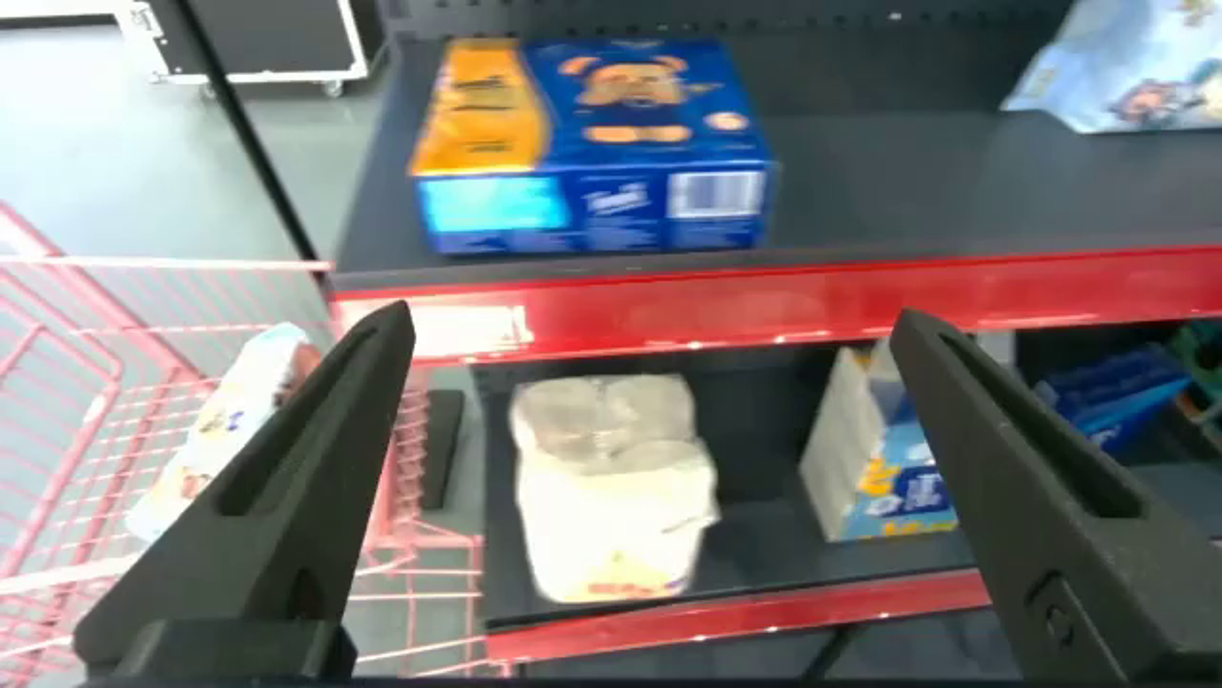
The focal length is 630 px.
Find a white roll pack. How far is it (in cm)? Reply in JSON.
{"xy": [611, 478], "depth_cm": 49.7}
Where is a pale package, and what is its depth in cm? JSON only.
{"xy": [220, 423], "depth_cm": 52.9}
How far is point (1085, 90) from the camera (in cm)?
38.6
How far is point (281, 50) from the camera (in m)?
2.18
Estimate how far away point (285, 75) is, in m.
2.24
